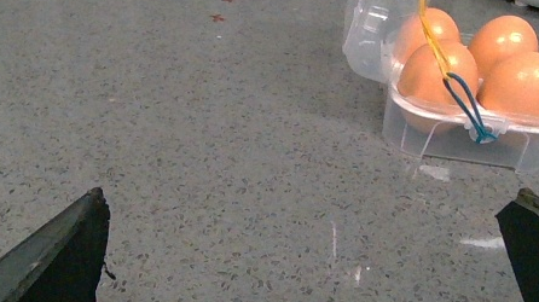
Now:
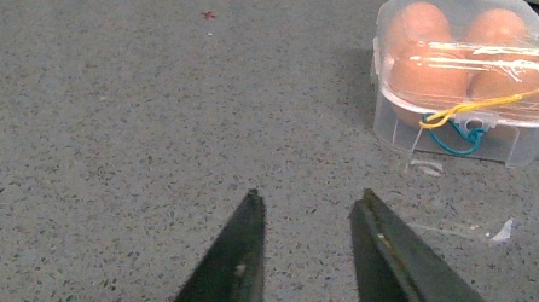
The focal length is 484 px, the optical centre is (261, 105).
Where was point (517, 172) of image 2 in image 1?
[527, 178]
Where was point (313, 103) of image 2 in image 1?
[322, 107]
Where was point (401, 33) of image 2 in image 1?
[409, 37]
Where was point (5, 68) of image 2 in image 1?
[15, 69]
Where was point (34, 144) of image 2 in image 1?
[44, 145]
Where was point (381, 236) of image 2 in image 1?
on the gripper
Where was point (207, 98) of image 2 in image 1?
[216, 101]
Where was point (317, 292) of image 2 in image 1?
[326, 297]
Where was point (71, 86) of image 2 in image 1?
[81, 87]
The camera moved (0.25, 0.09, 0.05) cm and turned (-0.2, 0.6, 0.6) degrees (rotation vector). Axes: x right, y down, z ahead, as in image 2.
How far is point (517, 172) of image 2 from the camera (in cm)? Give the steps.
Match in image 1: (527, 178)
Lens distortion: small
Corrected for the turn = (527, 178) rotated by (0.2, -0.6, -0.6) degrees = (521, 173)
Parallax in x = 521 − 517 = 4 px, too small to triangulate
Depth ≈ 27.2 cm
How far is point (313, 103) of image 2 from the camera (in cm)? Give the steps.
Match in image 1: (322, 107)
Lens distortion: small
Corrected for the turn = (322, 107) rotated by (0.2, -0.6, -0.6) degrees = (317, 105)
Parallax in x = 317 − 313 = 4 px, too small to triangulate
Depth ≈ 31.9 cm
